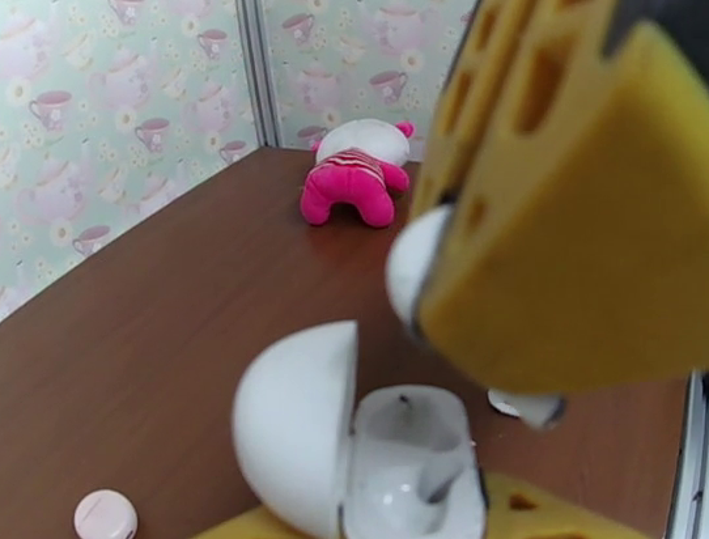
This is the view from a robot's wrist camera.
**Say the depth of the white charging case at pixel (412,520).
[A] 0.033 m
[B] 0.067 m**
[B] 0.067 m

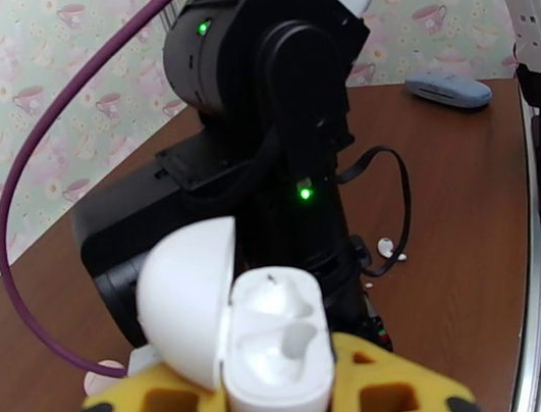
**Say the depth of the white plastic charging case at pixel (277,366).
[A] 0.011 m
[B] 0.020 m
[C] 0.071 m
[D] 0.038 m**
[C] 0.071 m

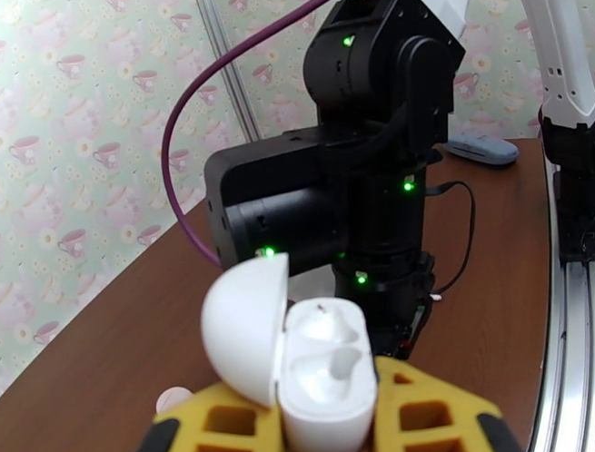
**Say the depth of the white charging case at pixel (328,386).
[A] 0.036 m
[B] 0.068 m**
[B] 0.068 m

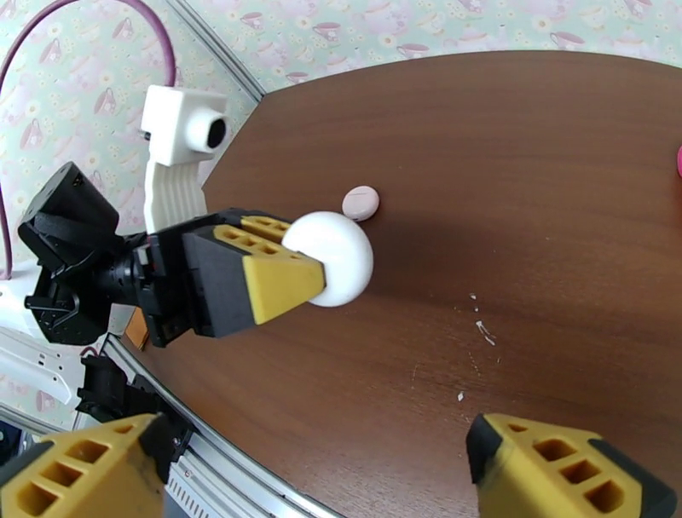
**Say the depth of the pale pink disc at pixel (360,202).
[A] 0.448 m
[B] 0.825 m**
[A] 0.448 m

